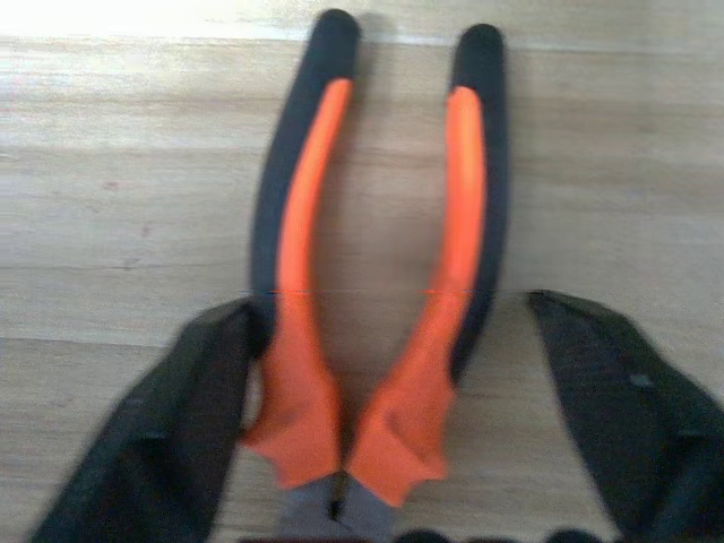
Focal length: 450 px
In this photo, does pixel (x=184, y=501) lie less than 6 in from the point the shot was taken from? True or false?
true
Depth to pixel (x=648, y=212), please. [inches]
approx. 4.3 in
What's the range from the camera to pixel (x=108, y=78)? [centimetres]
approx. 11.0 cm
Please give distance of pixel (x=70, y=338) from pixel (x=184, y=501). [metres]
approx. 0.065 m
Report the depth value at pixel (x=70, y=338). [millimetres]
approx. 111 mm
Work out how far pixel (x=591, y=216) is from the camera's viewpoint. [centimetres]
approx. 10.8 cm
